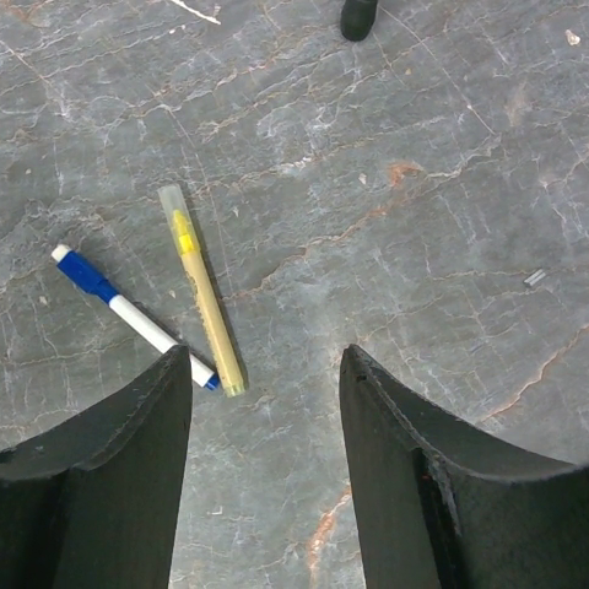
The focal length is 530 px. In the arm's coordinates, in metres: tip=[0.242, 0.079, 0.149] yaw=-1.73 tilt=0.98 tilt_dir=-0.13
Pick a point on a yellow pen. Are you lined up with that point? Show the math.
Yellow pen: pixel (188, 246)
Where the gripper would land if lowered vertically: (279, 349)
Error right in the image ≈ -0.048 m
Error up in the image ≈ 0.055 m
Image right, in the arm's axes = (cos(yaw), sin(yaw)) = (cos(-1.73), sin(-1.73)) = (-0.159, -0.987)
Image up, in the arm's axes = (-sin(yaw), cos(yaw)) = (0.987, -0.159)
Move = error right × image right + error up × image up = -0.048 × (-0.159, -0.987) + 0.055 × (0.987, -0.159) = (0.062, 0.039) m
Goal = tip + move = (0.242, 0.079) + (0.062, 0.039) = (0.304, 0.118) m
Distance to move = √(0.062² + 0.039²) = 0.073 m
Lined up (within 0.02 m)? 0.073 ≥ 0.02, so no
